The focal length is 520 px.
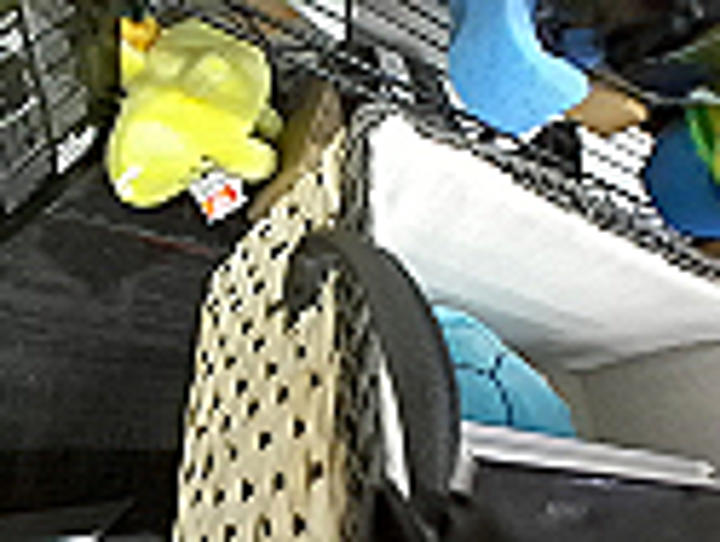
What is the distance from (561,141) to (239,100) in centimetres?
50.1

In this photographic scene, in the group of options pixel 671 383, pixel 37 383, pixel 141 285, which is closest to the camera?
pixel 671 383

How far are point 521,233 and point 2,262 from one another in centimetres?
72.3

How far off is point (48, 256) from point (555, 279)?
2.346 feet

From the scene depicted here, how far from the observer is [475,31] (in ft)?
1.45

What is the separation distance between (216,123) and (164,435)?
483mm

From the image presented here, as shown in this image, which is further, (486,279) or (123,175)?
(123,175)

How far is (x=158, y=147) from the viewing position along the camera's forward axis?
0.58 metres

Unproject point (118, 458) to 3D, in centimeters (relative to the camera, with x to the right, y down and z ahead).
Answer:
(-35.8, 27.8, 72.5)

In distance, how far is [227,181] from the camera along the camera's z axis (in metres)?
0.70

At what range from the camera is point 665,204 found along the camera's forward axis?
0.59 m

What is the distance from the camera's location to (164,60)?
576 mm

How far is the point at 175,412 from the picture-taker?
795 millimetres

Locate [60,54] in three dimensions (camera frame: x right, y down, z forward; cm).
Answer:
(-27.7, -20.0, 45.6)

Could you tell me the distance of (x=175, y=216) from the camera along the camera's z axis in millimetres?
670

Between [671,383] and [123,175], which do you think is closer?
[671,383]

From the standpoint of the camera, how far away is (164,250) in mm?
854

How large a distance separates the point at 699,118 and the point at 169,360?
2.542ft

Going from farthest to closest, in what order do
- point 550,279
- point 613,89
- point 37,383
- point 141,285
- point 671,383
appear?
point 141,285
point 37,383
point 613,89
point 671,383
point 550,279

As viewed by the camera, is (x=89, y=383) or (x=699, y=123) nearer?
(x=699, y=123)

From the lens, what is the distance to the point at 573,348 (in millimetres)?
448

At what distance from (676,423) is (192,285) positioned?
0.71 meters

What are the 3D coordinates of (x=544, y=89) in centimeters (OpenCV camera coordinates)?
(15.0, -14.9, 44.4)
